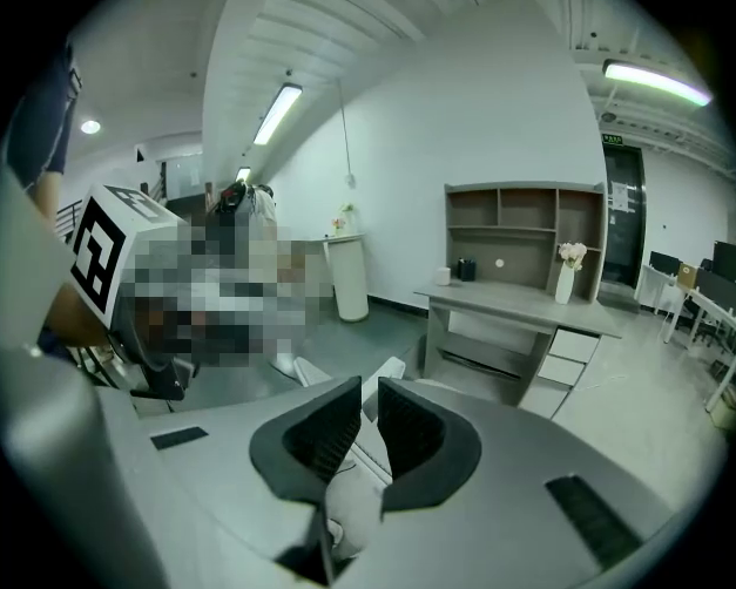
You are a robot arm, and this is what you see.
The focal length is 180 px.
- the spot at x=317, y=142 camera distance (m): 1.698
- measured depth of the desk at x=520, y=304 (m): 0.659
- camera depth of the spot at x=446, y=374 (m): 1.187
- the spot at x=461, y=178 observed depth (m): 0.930
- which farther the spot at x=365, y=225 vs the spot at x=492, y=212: spot at x=365, y=225
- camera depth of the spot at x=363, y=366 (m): 1.017
